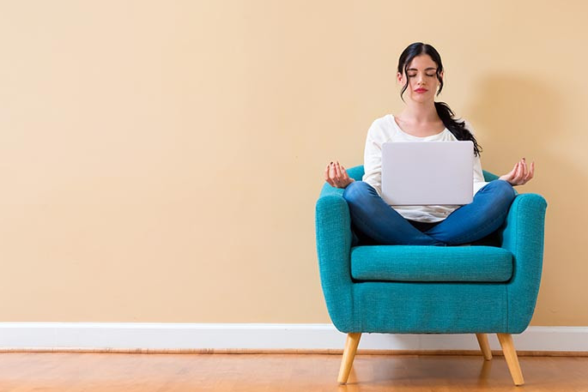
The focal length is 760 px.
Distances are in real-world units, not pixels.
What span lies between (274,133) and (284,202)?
301 mm

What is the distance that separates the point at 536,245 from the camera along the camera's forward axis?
8.22 ft

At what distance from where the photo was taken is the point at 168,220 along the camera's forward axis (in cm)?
327

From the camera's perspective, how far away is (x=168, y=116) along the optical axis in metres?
3.28

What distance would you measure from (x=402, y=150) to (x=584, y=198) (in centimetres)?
105

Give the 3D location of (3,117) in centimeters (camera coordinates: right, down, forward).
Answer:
(-126, -34, 333)

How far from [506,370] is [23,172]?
2.16 meters

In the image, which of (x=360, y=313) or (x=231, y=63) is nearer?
(x=360, y=313)

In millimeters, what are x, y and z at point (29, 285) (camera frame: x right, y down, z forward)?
(-1134, 383, 3292)

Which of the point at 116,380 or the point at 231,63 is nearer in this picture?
the point at 116,380

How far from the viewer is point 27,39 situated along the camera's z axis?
10.9ft

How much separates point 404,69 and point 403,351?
3.81 ft

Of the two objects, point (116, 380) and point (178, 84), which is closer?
point (116, 380)

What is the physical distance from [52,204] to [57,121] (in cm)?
36

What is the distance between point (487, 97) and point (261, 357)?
1448mm

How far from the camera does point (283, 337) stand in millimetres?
3204

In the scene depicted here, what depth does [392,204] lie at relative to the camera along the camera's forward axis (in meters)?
2.66

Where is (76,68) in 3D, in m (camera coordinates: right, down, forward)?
(-0.94, -0.55, 3.30)

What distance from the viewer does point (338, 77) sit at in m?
3.24

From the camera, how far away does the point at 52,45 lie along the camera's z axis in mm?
3307

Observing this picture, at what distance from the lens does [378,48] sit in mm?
3234
